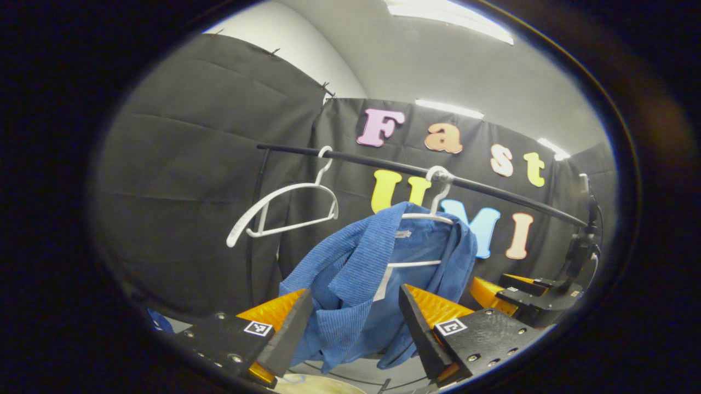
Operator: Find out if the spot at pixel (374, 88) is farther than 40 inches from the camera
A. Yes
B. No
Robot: A.
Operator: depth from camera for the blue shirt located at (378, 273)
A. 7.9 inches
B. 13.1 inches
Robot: A.
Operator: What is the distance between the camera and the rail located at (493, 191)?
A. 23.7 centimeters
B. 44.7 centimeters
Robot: A.
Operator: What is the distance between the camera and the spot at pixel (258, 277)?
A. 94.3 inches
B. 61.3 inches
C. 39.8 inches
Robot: C.
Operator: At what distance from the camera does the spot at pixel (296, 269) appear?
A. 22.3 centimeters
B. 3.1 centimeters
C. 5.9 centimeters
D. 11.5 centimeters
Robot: A.
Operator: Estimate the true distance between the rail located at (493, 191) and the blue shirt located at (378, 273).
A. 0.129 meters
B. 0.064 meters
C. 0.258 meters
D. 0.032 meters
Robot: C.
